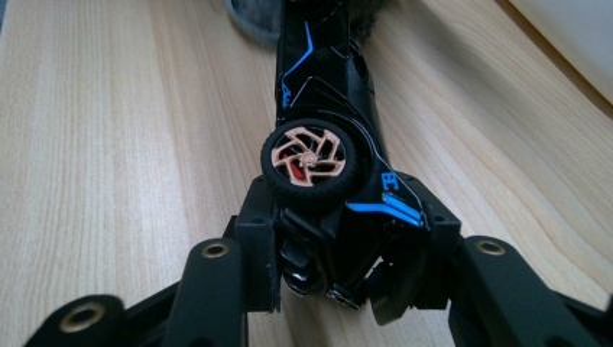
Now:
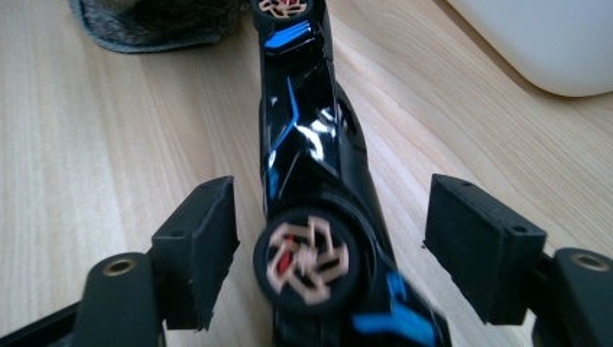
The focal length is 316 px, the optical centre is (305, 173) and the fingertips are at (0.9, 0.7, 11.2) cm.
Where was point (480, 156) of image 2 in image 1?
[559, 184]
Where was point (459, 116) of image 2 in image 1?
[534, 139]
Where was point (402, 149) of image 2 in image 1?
[473, 169]
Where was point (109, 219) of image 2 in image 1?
[172, 211]
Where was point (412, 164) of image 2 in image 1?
[484, 186]
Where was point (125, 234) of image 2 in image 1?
[188, 230]
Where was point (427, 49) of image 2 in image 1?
[500, 66]
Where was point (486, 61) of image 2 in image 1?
[565, 82]
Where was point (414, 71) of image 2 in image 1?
[486, 87]
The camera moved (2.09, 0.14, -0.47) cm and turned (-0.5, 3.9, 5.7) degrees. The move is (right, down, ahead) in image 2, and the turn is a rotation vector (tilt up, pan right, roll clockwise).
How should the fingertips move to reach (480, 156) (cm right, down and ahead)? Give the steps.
In image 1: (559, 184)
Lens distortion: small
With the camera's turn undone = (559, 184) rotated by (0.5, -3.9, -5.7) degrees = (525, 158)
Shift in x = 525 - 480 = 45 px
Pixels from centre = 525 - 305 = 220 px
Depth = (focal length · move right - pixels from centre · move ahead) / shift = (316 · 2.09 - 220 · (-0.47)) / 45 = (660.44 - (-103.4)) / 45 = 763.84 / 45 = 17.0 cm
Right of the camera = (x - centre x) · depth / focal length = (480 - 305) · 17.0 / 316 = 9.4 cm
Down from the camera = (y - centre y) · depth / focal length = (156 - 173) · 17.0 / 316 = -0.9 cm
From the fingertips = (right, down, depth) - fingertips = (9.4, -0.9, 17.0) - (0.9, 0.7, 11.2) = (8.5, -1.6, 5.8) cm
If I closed now, would that point be between the fingertips? no
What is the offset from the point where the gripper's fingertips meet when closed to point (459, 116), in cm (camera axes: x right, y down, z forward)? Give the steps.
In image 1: (534, 139)
Lens distortion: small
With the camera's turn undone = (534, 139) rotated by (0.5, -3.9, -5.7) degrees = (499, 117)
Shift in x = 499 - 459 = 40 px
Pixels from centre = 499 - 305 = 194 px
Depth = (focal length · move right - pixels from centre · move ahead) / shift = (316 · 2.09 - 194 · (-0.47)) / 40 = (660.44 - (-91.18)) / 40 = 751.62 / 40 = 18.8 cm
Right of the camera = (x - centre x) · depth / focal length = (459 - 305) · 18.8 / 316 = 9.2 cm
Down from the camera = (y - centre y) · depth / focal length = (116 - 173) · 18.8 / 316 = -3.4 cm
From the fingertips = (right, down, depth) - fingertips = (9.2, -3.4, 18.8) - (0.9, 0.7, 11.2) = (8.3, -4.1, 7.6) cm
If I closed now, would that point be between the fingertips? no
